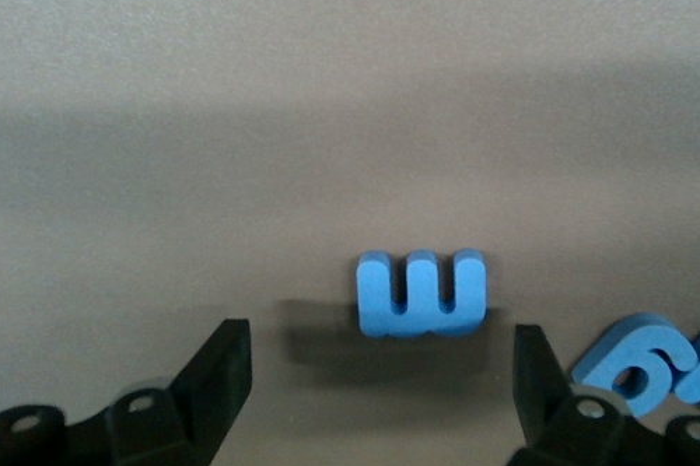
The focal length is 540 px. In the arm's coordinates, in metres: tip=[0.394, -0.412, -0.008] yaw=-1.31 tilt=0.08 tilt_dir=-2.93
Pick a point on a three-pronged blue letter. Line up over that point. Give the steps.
Three-pronged blue letter: pixel (422, 294)
Where the gripper would land: (382, 355)
Gap right in the picture ≈ 0.012 m
Gap up in the picture ≈ 0.023 m
Picture right, in the arm's axes = (cos(yaw), sin(yaw)) = (cos(-1.31), sin(-1.31)) = (0.258, -0.966)
Picture up, in the arm's axes = (-sin(yaw), cos(yaw)) = (0.966, 0.258)
Move = gap right × picture right + gap up × picture up = 0.012 × (0.258, -0.966) + 0.023 × (0.966, 0.258) = (0.025, -0.006) m
Goal = tip + move = (0.394, -0.412) + (0.025, -0.006) = (0.419, -0.418) m
Distance to move = √(0.025² + (-0.006)²) = 0.026 m
Lined up to begin with (within 0.02 m)? 0.026 ≥ 0.02, so no
